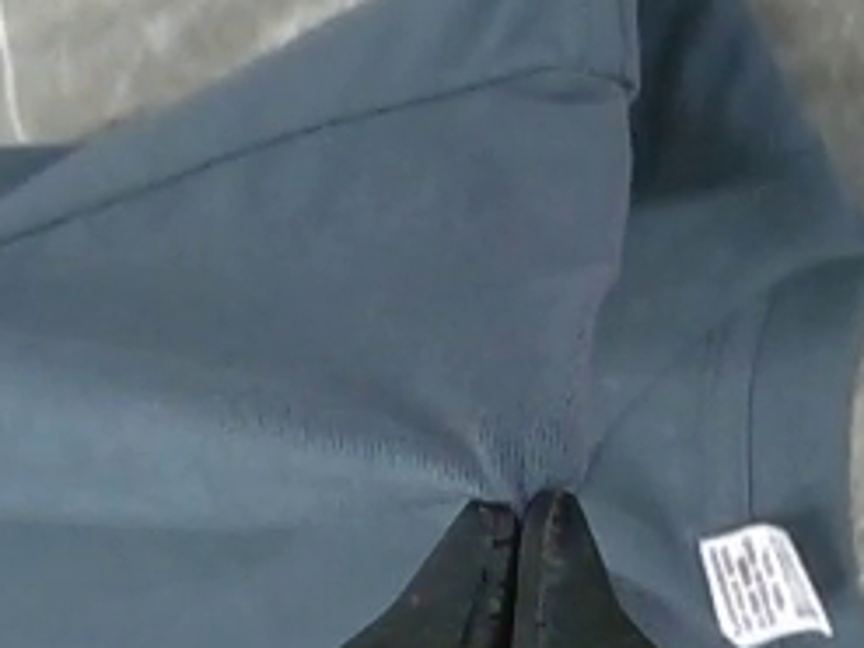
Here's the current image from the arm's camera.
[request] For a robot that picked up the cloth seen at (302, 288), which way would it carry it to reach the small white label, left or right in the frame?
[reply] right
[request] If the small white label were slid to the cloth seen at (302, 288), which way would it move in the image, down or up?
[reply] up
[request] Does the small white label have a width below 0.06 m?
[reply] Yes.
